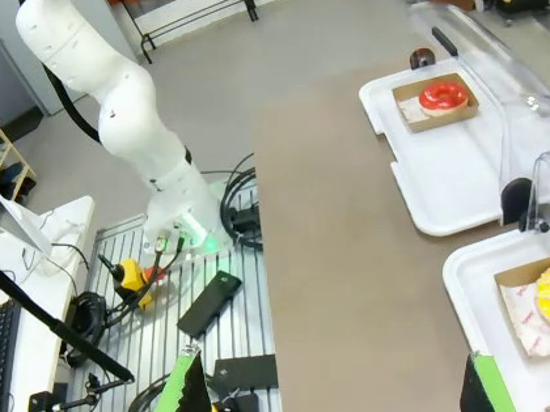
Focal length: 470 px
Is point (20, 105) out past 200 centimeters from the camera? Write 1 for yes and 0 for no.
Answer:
1
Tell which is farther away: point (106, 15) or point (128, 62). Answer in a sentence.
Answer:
It's point (106, 15).
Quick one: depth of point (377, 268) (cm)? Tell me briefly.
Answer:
68 centimeters or so.
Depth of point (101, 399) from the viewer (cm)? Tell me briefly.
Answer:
Somewhere near 86 centimeters.
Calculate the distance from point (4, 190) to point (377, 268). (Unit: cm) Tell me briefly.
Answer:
approx 340 centimeters
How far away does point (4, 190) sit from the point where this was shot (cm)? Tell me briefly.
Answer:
Around 323 centimeters.
